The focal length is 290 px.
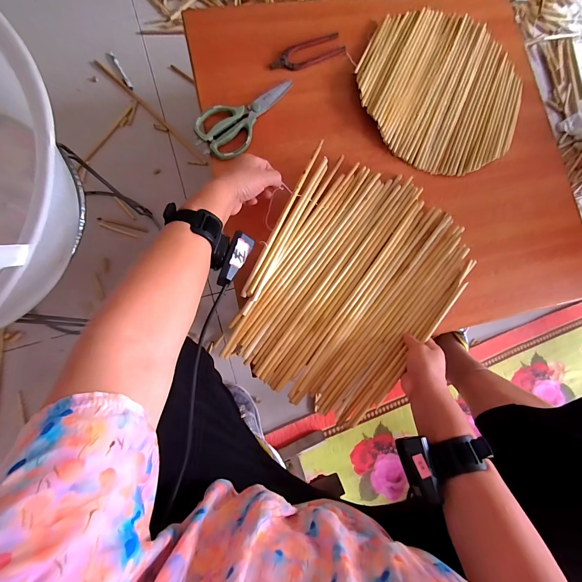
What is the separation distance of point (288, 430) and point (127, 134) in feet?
2.835

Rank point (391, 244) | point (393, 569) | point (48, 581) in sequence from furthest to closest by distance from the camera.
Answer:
point (391, 244) → point (393, 569) → point (48, 581)

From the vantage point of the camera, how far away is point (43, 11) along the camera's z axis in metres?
0.792

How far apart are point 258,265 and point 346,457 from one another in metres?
0.535

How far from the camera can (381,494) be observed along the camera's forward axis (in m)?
0.691

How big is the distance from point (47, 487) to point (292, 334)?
0.372m

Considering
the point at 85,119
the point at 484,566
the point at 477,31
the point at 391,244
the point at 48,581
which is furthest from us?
the point at 85,119

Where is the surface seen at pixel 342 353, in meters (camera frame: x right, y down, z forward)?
(0.087, 0.106, 0.492)

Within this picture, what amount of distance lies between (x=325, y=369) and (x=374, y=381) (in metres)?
0.083

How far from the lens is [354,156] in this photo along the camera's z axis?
549 mm

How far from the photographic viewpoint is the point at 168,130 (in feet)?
2.578

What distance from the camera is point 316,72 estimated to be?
563mm

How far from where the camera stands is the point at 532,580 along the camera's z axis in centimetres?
26.3

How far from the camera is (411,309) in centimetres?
50.2

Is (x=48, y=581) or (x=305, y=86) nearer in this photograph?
(x=48, y=581)

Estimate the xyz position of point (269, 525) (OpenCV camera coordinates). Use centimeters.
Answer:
(-2.0, 21.6, 26.8)

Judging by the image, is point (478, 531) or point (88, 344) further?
point (478, 531)

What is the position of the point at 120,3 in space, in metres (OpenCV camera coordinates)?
(-0.485, -0.814, 0.824)

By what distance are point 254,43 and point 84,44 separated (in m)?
0.573

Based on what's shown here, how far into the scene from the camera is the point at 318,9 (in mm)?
608

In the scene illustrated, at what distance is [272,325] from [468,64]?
2.180ft

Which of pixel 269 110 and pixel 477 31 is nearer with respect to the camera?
pixel 269 110

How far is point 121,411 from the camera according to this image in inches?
7.48
